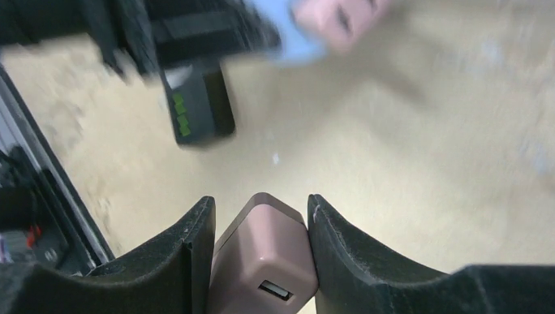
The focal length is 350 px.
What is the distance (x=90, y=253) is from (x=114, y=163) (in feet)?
0.393

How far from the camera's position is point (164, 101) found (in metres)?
0.377

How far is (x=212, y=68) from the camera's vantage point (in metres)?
0.329

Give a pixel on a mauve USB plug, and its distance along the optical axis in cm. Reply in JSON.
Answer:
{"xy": [263, 272], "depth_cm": 11.1}

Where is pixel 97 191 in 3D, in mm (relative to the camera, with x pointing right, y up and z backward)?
(-223, -42, -427)

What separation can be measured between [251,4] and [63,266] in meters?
0.424

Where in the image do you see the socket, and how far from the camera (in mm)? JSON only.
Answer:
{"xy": [337, 6], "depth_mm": 182}

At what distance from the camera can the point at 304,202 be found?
29.5cm

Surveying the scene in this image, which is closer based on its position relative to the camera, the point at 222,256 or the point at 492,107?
the point at 222,256

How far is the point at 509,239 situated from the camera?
0.227 meters

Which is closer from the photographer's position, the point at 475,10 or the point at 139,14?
the point at 139,14

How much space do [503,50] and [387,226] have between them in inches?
5.53

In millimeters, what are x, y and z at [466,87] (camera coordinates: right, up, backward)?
(128, 47, -242)

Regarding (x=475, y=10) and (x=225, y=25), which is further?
(x=475, y=10)

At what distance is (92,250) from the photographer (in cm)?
42.8

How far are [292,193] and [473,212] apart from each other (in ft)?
0.440

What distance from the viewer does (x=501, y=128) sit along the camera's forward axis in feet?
0.762

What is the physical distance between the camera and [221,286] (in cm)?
12.0

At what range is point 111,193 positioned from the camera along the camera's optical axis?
0.414 metres
